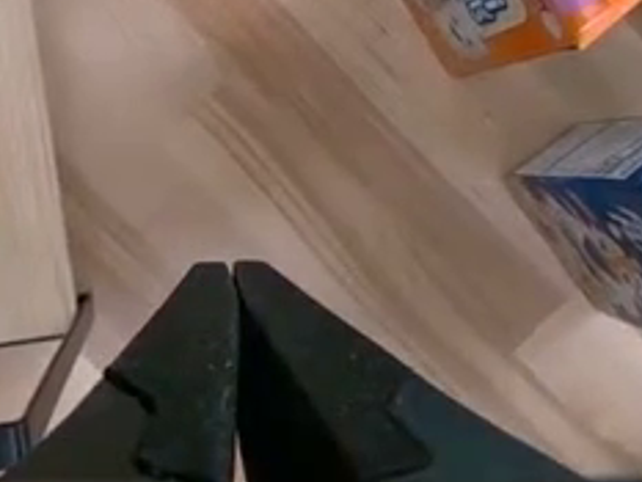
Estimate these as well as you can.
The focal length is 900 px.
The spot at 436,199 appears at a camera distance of 40.0 centimetres.
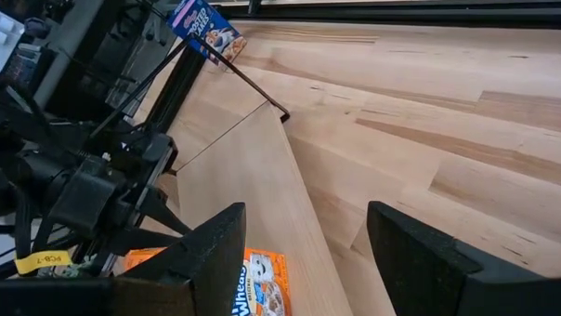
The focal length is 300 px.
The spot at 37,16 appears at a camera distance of 111.3 centimetres.
